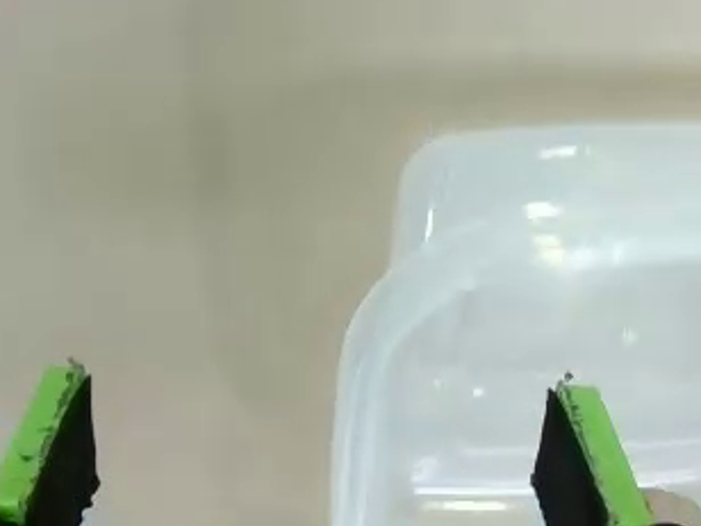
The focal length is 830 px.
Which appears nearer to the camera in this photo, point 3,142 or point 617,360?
point 3,142

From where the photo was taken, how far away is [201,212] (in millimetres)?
262

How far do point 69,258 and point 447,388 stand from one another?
14.4 cm

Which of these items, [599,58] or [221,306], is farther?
[221,306]

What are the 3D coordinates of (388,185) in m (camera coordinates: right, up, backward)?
(0.012, 0.024, -0.258)

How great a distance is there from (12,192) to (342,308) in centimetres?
11.8

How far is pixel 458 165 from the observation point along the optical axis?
255mm

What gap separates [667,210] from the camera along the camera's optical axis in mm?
266

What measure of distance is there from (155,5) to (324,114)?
60 millimetres

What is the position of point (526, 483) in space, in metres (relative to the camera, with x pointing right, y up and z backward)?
(0.075, -0.093, -0.334)

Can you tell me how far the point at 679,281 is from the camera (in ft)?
0.925

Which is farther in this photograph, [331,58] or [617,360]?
[617,360]

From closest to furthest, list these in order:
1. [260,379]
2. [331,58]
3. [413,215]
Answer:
[331,58], [413,215], [260,379]

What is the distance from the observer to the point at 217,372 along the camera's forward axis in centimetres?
29.7

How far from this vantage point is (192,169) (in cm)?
25.4

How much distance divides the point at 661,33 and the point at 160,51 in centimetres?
15.2

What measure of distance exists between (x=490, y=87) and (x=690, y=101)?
2.64 inches

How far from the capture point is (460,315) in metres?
0.286

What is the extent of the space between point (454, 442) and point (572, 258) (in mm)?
91

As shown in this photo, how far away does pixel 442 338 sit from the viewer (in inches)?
11.45

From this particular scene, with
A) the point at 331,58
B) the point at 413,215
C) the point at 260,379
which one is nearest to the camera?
the point at 331,58

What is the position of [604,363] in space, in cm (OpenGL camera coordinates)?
(9.5, -3.8, -30.0)

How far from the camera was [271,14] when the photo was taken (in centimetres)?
22.8
